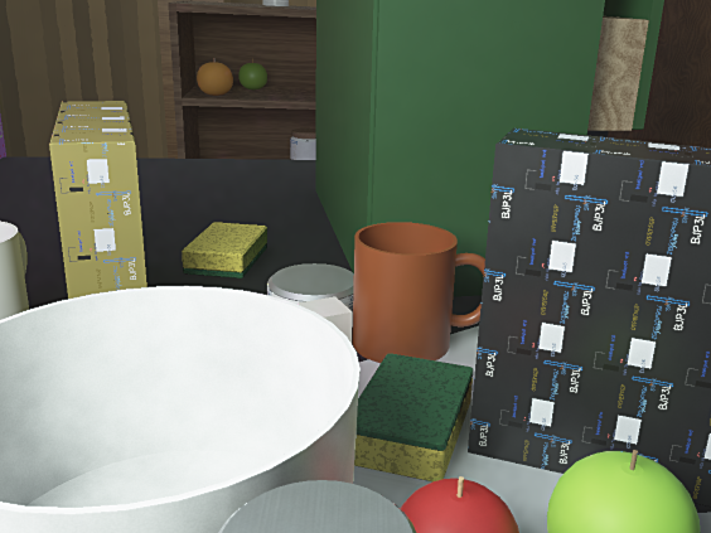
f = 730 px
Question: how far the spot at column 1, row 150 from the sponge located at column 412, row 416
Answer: ~39.6 inches

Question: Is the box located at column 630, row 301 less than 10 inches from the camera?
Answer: no

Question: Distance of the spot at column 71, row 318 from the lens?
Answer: ~16.6 inches

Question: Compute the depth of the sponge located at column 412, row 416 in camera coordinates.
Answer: ~18.4 inches

